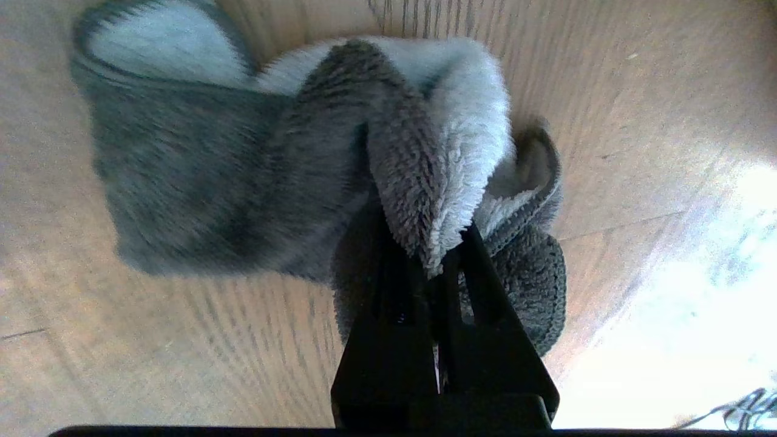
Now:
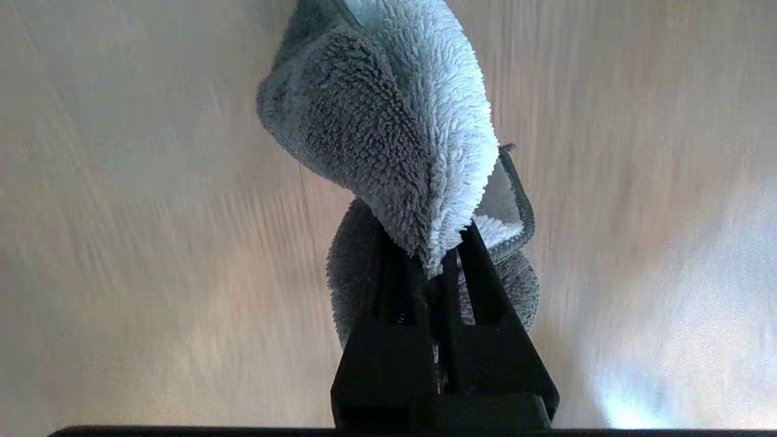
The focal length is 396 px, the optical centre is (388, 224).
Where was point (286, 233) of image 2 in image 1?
[25, 389]
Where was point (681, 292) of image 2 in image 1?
[590, 349]
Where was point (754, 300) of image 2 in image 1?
[646, 343]
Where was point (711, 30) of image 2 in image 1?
[669, 78]
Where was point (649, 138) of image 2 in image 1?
[587, 203]
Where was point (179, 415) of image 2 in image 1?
out of view
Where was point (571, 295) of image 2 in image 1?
hidden
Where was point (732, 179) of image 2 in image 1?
[654, 240]
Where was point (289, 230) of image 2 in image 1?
[32, 383]
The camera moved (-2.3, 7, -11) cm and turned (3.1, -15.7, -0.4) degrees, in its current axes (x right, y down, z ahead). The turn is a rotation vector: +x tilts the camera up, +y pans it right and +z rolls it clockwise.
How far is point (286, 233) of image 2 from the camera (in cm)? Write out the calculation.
In image 1: (25, 389)
Lens distortion: small
Corrected for the turn = (25, 389) rotated by (-3.1, 15.7, 0.4) degrees = (182, 381)
Disparity in y = 381 − 233 = 148 px
Pixels from centre = 381 − 224 = 157 px
Depth = (focal length × move down − pixels from centre × move ahead) ÷ disparity = (396 × 7 − 157 × (-11)) ÷ 148 = (2772 − (-1727)) ÷ 148 = 4499 ÷ 148 = 30.4 cm
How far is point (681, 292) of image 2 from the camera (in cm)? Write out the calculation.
In image 1: (590, 349)
Lens distortion: small
Corrected for the turn = (590, 349) rotated by (-3.1, 15.7, 0.4) degrees = (760, 405)
Disparity in y = 405 − 292 = 113 px
Pixels from centre = 405 − 224 = 181 px
Depth = (focal length × move down − pixels from centre × move ahead) ÷ disparity = (396 × 7 − 181 × (-11)) ÷ 113 = (2772 − (-1991)) ÷ 113 = 4763 ÷ 113 = 42.2 cm
